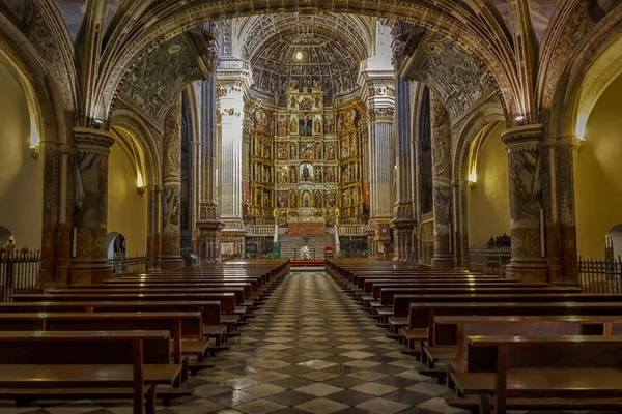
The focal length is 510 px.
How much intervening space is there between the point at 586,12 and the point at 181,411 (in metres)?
9.42

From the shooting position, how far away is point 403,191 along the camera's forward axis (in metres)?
22.2

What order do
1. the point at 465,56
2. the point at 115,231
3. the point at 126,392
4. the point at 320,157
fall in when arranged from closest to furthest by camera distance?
the point at 126,392
the point at 465,56
the point at 115,231
the point at 320,157

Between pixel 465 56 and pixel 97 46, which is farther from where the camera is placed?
pixel 465 56

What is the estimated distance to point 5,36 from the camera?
29.1ft

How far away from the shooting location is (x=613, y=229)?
13.4 metres

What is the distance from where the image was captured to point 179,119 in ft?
59.8

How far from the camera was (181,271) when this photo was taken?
42.2 feet

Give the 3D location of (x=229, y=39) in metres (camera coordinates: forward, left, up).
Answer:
(32.09, 5.09, 10.47)

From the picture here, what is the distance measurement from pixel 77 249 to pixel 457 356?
8.96 metres

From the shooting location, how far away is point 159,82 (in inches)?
597

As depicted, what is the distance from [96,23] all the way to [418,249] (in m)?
14.4

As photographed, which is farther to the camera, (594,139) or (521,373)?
(594,139)

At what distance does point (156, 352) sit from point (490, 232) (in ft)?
48.7

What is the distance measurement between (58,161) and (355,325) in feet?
22.8

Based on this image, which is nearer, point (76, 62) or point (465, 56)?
point (76, 62)

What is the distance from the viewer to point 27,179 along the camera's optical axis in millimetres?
13219

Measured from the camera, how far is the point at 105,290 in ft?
22.5

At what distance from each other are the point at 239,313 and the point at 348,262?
12.7 meters

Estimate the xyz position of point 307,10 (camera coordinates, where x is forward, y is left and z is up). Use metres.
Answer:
(13.02, 0.09, 4.98)

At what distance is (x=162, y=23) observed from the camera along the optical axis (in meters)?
12.3

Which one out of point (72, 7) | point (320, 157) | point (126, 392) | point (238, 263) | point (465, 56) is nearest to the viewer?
point (126, 392)

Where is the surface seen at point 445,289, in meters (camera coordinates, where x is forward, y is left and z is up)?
(6.86, -1.79, -1.10)
